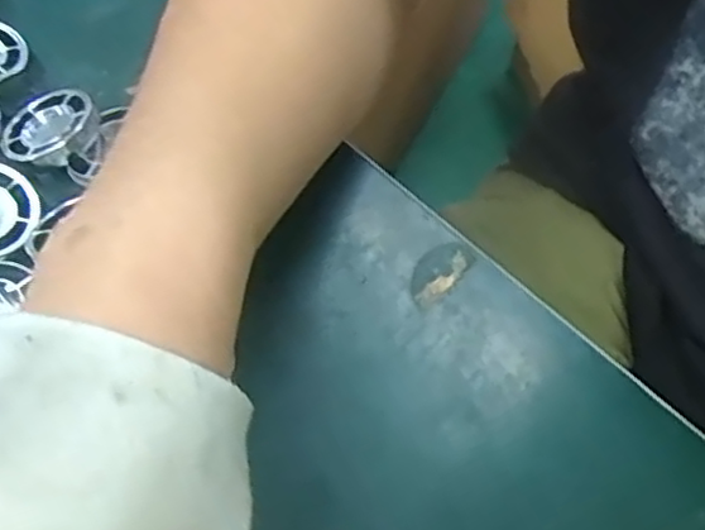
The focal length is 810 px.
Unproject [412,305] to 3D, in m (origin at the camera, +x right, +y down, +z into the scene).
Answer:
(0.022, 0.015, 0.303)

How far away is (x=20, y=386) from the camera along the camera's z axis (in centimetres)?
16.7

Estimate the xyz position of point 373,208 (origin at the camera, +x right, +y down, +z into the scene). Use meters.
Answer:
(0.008, -0.023, 0.324)

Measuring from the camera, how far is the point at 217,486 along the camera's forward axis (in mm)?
178

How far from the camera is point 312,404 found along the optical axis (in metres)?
0.287

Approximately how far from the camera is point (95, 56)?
1.199 ft

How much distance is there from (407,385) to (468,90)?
1087 mm

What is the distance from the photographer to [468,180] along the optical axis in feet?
4.454

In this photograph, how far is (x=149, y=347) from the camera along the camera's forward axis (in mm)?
177

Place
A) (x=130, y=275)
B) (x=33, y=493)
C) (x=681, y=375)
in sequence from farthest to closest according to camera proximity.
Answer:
(x=681, y=375), (x=130, y=275), (x=33, y=493)

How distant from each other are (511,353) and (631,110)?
168mm

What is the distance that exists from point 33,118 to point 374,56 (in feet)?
0.462

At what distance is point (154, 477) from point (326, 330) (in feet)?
0.456

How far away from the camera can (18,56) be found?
0.348m

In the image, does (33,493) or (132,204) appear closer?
(33,493)

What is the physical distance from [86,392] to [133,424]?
0.011 meters

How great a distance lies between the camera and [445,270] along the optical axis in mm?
310

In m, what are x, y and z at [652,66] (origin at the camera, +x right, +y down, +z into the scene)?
(0.140, -0.093, 0.374)

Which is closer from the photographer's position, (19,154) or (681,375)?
(19,154)

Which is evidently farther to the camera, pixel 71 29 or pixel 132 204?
pixel 71 29

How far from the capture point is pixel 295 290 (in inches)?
12.01

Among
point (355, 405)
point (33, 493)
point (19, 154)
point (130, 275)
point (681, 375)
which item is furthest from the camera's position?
point (681, 375)

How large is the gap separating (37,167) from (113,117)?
0.117 ft
